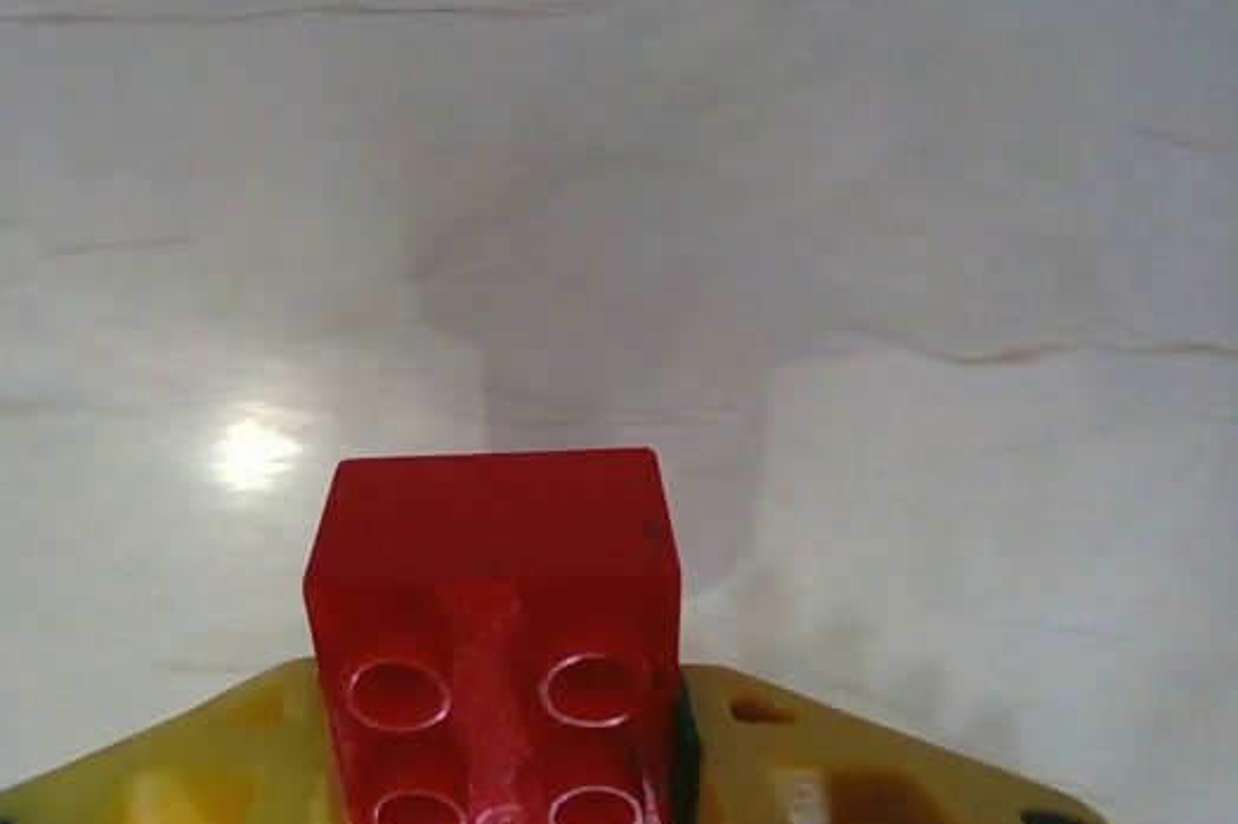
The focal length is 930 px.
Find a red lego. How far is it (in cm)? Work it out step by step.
Pixel: (492, 593)
Opposite edges: (324, 692), (676, 692)
Apparent span = 676 − 324 = 352 px
True span ≈ 3.0 cm
Distance from the camera = focal length × true span / apparent span = 930 × 3.0 / 352 = 7.9 cm
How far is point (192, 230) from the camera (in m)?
0.118
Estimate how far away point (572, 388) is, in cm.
12.7
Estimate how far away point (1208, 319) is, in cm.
12.1
